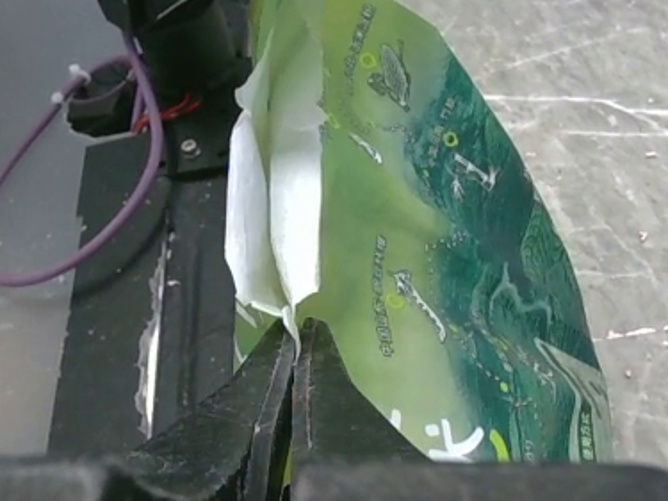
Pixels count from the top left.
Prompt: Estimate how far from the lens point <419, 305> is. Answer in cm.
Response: 18.4 cm

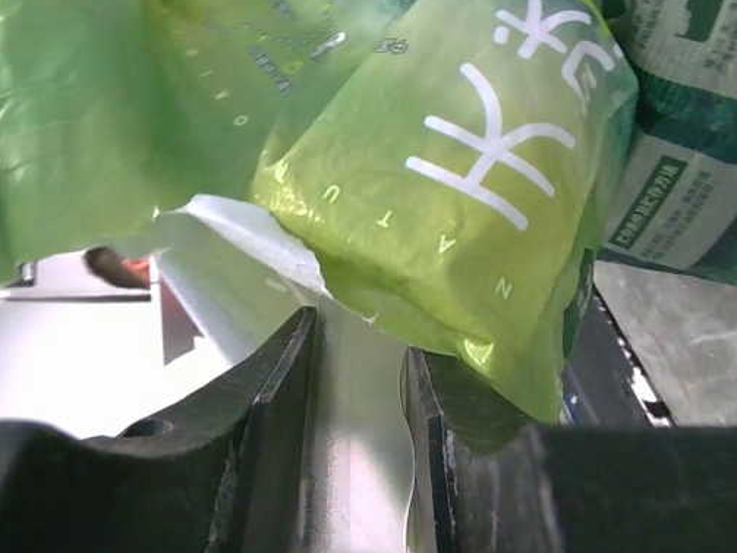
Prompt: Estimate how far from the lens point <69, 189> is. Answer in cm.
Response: 14.2 cm

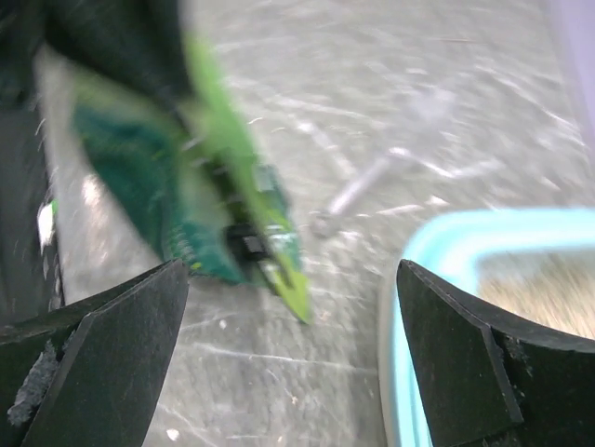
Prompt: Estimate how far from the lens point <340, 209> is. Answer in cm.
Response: 42.0 cm

